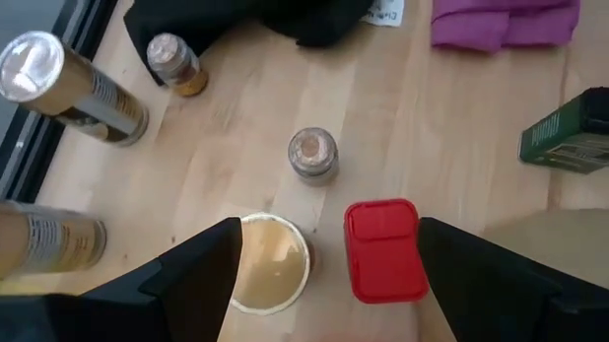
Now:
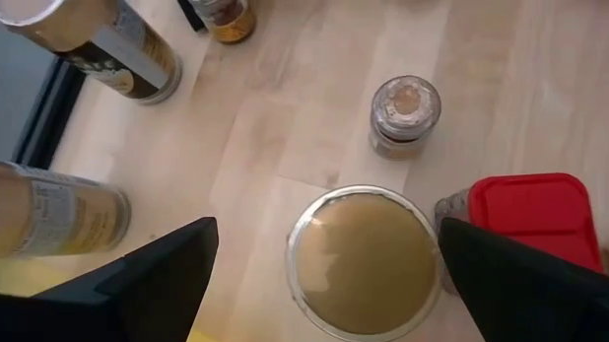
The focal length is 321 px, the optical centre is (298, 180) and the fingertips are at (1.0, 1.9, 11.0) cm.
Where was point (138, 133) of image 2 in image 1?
[112, 171]
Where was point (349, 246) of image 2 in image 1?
[256, 255]
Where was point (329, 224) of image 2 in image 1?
[244, 240]
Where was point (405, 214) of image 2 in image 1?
[287, 232]
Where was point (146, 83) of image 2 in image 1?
[118, 132]
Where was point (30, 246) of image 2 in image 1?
[25, 267]
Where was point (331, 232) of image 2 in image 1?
[246, 245]
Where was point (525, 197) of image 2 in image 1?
[377, 215]
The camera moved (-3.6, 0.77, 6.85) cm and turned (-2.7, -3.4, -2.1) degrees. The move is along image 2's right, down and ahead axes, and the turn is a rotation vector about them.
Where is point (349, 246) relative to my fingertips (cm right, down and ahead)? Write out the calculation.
Same point in image 1: (256, 255)
Lens distortion: small
Corrected for the turn = (256, 255) rotated by (2.7, 3.4, 2.1) degrees = (273, 238)
Disparity in x = 273 - 349 = -76 px
Pixels from centre = 273 - 298 = -25 px
Depth = (focal length × move right - pixels from centre × move ahead) / disparity = (321 × (-3.6) - (-25) × 6.85) / (-76) = (-1155.6 - (-171.25)) / (-76) = -984.35 / (-76) = 13.0 cm
Right of the camera = (x - centre x) × depth / focal length = (349 - 298) × 13.0 / 321 = 2.1 cm
Down from the camera = (y - centre y) × depth / focal length = (246 - 180) × 13.0 / 321 = 2.7 cm
Offset = (right, down, depth) - fingertips = (2.1, 2.7, 13.0) - (1.0, 1.9, 11.0) = (1.1, 0.8, 2.0) cm
Would closing now pinch that exact spot? no
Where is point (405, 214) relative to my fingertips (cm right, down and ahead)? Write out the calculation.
Same point in image 1: (287, 232)
Lens distortion: small
Corrected for the turn = (287, 232) rotated by (2.7, 3.4, 2.1) degrees = (304, 216)
Disparity in x = 304 - 405 = -101 px
Pixels from centre = 304 - 298 = 6 px
Depth = (focal length × move right - pixels from centre × move ahead) / disparity = (321 × (-3.6) - 6 × 6.85) / (-101) = (-1155.6 - 41.1) / (-101) = -1196.7 / (-101) = 11.8 cm
Right of the camera = (x - centre x) × depth / focal length = (405 - 298) × 11.8 / 321 = 3.9 cm
Down from the camera = (y - centre y) × depth / focal length = (214 - 180) × 11.8 / 321 = 1.2 cm
Offset = (right, down, depth) - fingertips = (3.9, 1.2, 11.8) - (1.0, 1.9, 11.0) = (2.9, -0.7, 0.8) cm
Would closing now pinch that exact spot? maybe
